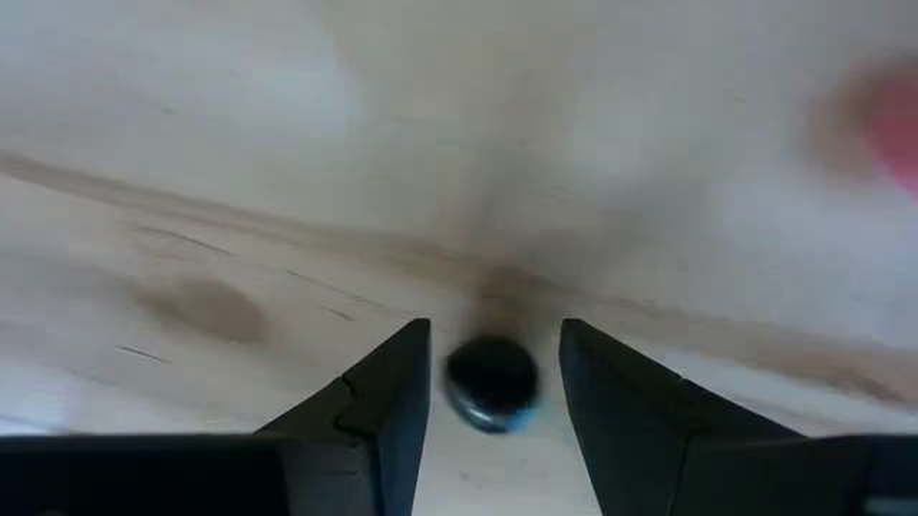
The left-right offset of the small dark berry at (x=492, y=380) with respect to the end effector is 0.3 cm to the left.
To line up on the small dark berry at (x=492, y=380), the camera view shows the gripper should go down.
